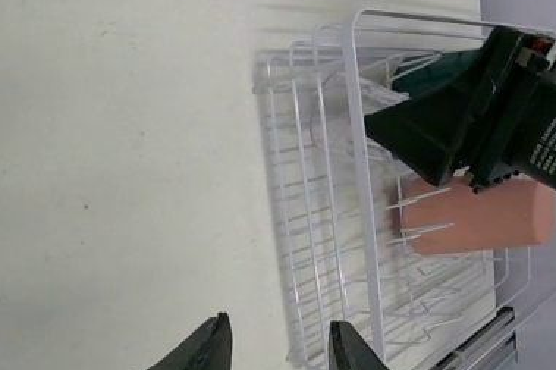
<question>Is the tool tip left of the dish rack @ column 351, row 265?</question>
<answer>Yes.</answer>
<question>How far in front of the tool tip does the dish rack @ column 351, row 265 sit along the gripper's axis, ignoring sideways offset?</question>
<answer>28.3 cm.</answer>
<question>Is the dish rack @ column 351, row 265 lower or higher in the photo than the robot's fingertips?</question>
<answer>Higher.</answer>
